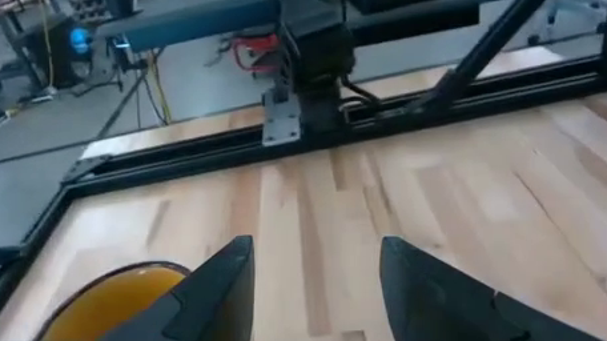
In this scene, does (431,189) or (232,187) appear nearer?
(431,189)

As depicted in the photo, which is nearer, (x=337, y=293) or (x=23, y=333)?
(x=337, y=293)

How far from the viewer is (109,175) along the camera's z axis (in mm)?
586

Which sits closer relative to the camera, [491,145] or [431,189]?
[431,189]

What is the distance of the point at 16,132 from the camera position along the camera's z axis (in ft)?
10.313

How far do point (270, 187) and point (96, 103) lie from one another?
3.236 meters

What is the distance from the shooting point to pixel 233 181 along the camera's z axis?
54.0 cm

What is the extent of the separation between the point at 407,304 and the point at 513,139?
468mm

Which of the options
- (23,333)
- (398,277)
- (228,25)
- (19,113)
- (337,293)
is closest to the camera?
(398,277)

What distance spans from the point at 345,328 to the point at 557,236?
0.637 ft

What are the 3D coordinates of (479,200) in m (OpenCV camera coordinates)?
(0.169, 0.029, 0.424)

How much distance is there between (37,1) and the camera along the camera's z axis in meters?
3.348

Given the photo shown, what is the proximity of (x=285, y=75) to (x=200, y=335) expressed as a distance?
19.04 inches

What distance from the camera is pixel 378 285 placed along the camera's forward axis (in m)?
0.361

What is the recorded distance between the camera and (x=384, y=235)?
0.410 metres

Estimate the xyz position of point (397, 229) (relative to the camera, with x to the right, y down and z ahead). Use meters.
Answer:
(0.088, 0.056, 0.412)

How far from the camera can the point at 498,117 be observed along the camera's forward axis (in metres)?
0.544

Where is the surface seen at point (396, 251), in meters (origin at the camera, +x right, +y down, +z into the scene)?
(0.020, 0.018, 0.096)

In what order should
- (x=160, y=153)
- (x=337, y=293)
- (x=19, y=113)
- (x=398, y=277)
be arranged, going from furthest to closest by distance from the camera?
(x=19, y=113) > (x=160, y=153) > (x=337, y=293) > (x=398, y=277)

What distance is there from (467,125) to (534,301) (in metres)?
0.268

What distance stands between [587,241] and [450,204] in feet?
0.373

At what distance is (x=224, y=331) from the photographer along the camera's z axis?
0.070 m

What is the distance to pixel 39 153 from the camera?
106.44 inches
